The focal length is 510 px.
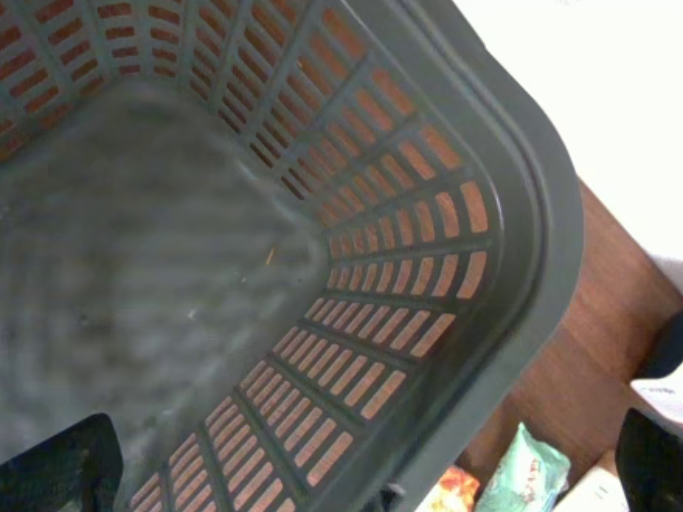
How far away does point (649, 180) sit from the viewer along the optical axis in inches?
20.03

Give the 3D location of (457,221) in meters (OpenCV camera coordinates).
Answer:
(0.062, -0.019, 0.266)

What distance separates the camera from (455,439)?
0.189 metres

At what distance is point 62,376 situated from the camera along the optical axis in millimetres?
383

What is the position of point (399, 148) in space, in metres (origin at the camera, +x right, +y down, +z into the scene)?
(0.032, -0.058, 0.271)

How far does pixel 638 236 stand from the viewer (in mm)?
580

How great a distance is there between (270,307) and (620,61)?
373mm

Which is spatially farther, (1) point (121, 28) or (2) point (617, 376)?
(2) point (617, 376)

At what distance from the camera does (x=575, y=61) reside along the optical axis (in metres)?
0.460

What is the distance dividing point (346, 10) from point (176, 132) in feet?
0.800

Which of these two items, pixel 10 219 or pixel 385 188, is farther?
pixel 10 219

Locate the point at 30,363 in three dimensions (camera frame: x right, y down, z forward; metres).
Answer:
(-0.226, 0.079, 0.377)

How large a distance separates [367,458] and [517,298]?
0.090 metres

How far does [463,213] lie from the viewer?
0.834 ft

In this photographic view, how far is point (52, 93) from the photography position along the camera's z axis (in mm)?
353

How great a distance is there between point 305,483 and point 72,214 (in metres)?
0.286

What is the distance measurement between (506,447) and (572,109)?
1.171 feet

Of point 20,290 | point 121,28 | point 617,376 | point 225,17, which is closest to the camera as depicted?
point 225,17

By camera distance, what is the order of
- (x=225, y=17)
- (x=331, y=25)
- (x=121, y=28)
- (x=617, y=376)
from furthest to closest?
(x=617, y=376) > (x=121, y=28) > (x=225, y=17) > (x=331, y=25)

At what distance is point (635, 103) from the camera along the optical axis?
0.449 metres

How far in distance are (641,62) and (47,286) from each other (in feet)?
1.678

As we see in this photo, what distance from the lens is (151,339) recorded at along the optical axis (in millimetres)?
401

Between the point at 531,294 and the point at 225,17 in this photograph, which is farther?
the point at 225,17
